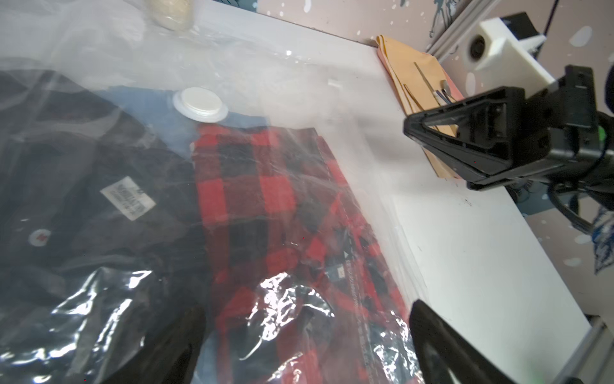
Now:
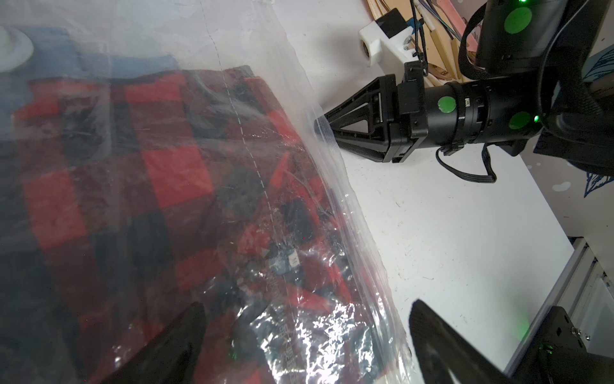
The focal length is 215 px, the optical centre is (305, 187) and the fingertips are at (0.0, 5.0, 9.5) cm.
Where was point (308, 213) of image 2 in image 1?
[353, 238]
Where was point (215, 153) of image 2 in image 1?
[296, 183]
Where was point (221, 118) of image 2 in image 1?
[299, 161]
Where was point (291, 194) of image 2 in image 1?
[342, 220]
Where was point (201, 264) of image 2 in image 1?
[283, 258]
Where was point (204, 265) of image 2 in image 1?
[284, 260]
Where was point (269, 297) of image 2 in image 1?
[325, 295]
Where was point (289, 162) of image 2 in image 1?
[341, 197]
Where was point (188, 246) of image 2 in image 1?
[277, 244]
